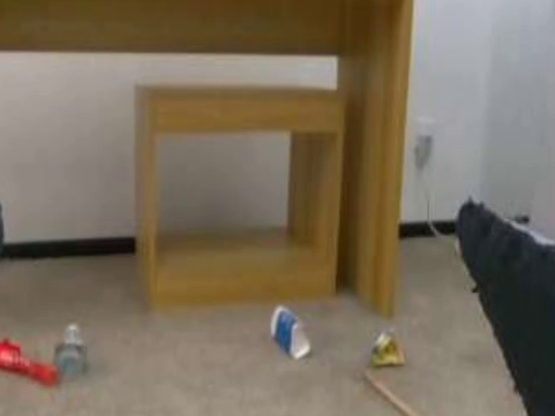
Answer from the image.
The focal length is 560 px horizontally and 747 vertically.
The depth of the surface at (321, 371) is 132.3 centimetres.
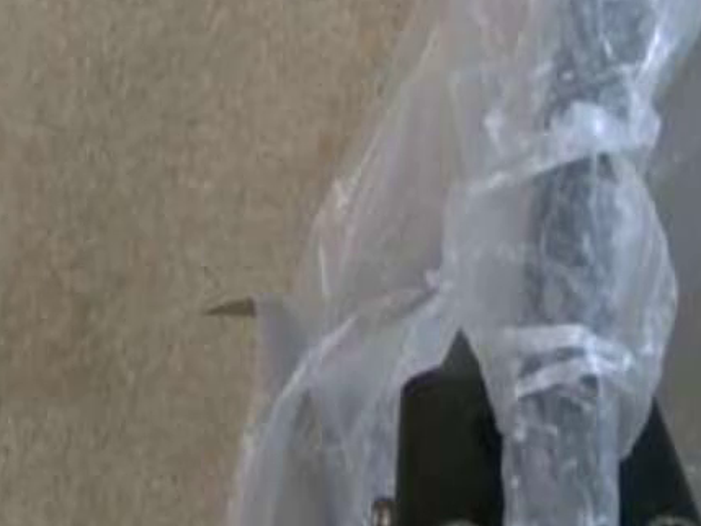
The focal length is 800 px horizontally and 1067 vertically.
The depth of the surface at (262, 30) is 47.9 centimetres.
